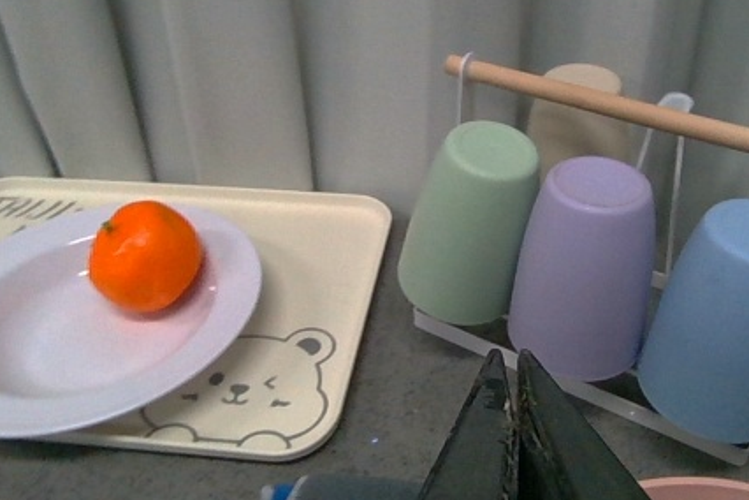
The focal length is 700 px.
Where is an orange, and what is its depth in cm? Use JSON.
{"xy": [146, 250], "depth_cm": 45.7}
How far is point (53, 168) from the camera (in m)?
0.636
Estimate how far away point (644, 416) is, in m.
0.417
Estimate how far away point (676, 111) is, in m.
0.395
